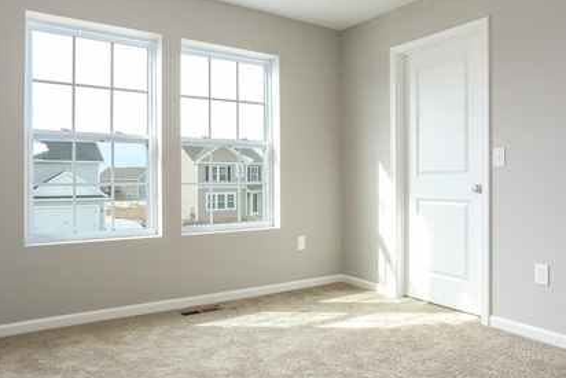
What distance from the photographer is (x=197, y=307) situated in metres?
3.75

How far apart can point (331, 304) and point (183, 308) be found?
3.92 ft

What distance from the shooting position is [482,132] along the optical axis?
131 inches

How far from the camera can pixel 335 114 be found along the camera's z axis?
15.2 feet

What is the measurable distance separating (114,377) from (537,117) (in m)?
2.93

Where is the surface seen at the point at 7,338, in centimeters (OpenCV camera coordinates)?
(-176, 95, 299)

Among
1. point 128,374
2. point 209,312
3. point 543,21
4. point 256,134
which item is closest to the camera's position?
point 128,374

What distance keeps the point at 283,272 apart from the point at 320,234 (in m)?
0.55

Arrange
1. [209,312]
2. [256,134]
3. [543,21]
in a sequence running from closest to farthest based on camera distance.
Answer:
1. [543,21]
2. [209,312]
3. [256,134]

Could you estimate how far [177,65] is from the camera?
3680 mm

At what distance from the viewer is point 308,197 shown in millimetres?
4485

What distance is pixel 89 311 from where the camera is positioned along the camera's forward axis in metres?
3.33

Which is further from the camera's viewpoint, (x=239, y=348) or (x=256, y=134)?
(x=256, y=134)

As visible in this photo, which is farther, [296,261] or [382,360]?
[296,261]

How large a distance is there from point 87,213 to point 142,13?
1.56 metres

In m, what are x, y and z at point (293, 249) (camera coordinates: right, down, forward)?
(0.09, 0.56, 4.38)

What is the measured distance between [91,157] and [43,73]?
66cm

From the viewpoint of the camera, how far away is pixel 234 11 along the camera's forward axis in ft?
13.0

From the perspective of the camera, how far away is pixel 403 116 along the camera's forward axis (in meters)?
4.06

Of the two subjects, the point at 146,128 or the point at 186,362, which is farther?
the point at 146,128

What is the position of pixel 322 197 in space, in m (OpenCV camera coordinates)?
(0.38, 0.08, 4.57)

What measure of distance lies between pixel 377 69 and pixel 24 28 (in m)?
2.82

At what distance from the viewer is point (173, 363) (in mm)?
2607
